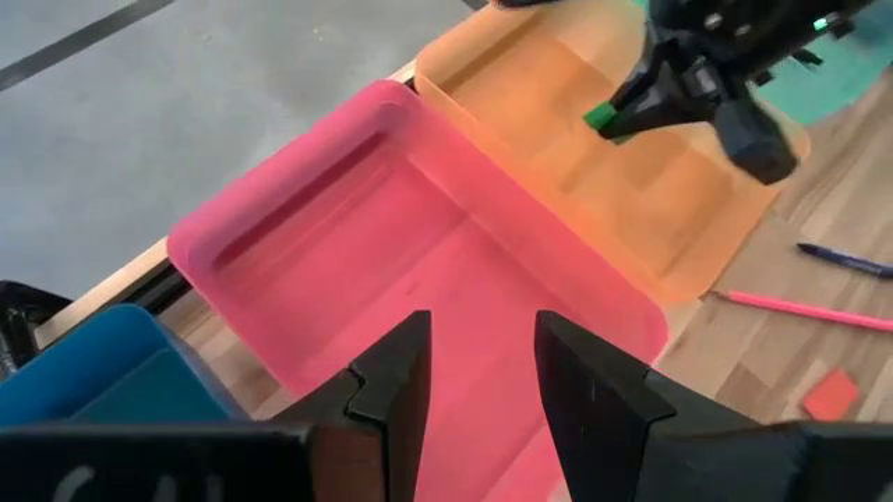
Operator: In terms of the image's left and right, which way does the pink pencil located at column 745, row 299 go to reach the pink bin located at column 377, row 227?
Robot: Left.
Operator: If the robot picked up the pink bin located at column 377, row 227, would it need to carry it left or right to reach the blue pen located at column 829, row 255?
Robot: Right.
